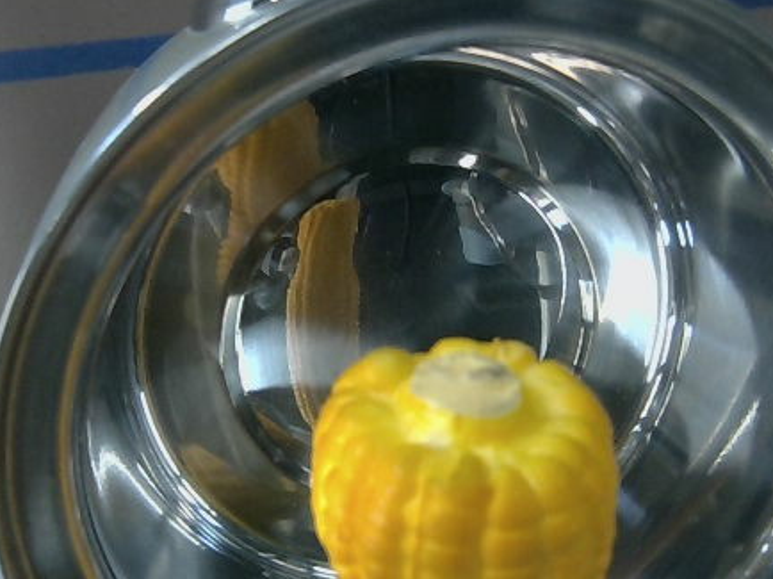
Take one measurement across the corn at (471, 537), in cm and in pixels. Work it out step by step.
Physical span ≈ 4.3 cm
Opposite edges: (319, 537), (613, 537)
Apparent span = 613 − 319 = 294 px
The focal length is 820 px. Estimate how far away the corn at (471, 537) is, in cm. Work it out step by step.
Distance = focal length × physical span ÷ apparent span = 820 × 4.3 ÷ 294 = 12.0 cm
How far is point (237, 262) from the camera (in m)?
0.27
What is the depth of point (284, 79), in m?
0.17
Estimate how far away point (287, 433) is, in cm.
29.5
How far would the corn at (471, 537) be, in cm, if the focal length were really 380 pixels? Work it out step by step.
Distance = focal length × physical span ÷ apparent span = 380 × 4.3 ÷ 294 = 5.6 cm
